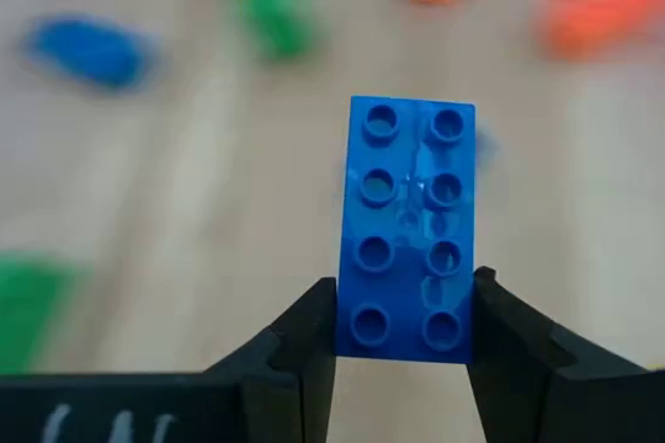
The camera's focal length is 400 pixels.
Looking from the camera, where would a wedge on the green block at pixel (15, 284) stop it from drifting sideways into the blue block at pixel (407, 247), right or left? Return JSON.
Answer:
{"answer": "right"}
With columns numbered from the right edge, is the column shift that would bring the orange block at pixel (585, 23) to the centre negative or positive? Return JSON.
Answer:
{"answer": "positive"}
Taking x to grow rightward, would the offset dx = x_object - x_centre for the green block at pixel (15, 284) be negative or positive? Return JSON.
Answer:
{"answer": "negative"}
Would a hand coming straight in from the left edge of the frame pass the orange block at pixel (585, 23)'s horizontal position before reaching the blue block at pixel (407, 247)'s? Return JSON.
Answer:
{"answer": "no"}
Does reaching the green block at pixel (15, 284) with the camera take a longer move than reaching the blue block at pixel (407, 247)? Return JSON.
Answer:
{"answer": "yes"}
